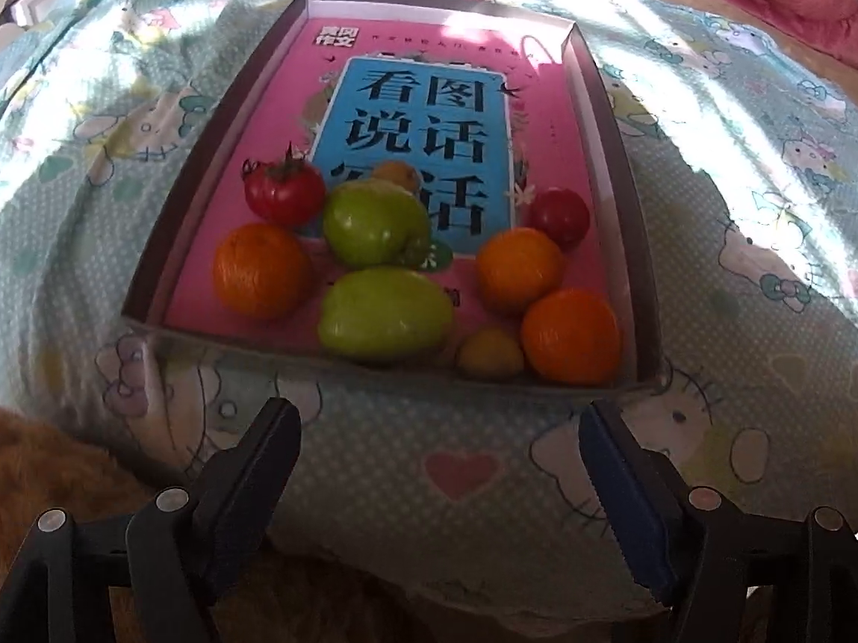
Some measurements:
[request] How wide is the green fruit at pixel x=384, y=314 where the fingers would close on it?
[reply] 49 millimetres
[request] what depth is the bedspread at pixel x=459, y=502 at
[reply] 174 millimetres
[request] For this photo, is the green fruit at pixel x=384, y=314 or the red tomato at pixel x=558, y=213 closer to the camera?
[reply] the green fruit
